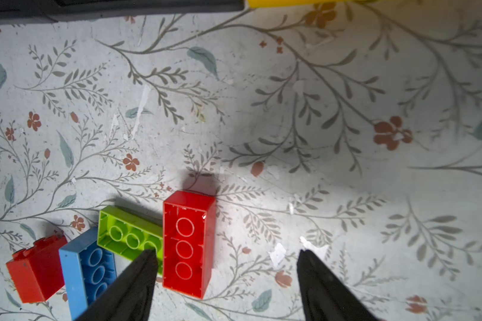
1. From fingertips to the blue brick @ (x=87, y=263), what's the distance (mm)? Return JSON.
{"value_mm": 139}
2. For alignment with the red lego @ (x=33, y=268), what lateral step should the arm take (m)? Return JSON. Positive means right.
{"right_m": -0.166}
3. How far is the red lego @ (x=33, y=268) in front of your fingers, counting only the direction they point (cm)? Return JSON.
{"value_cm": 4.5}
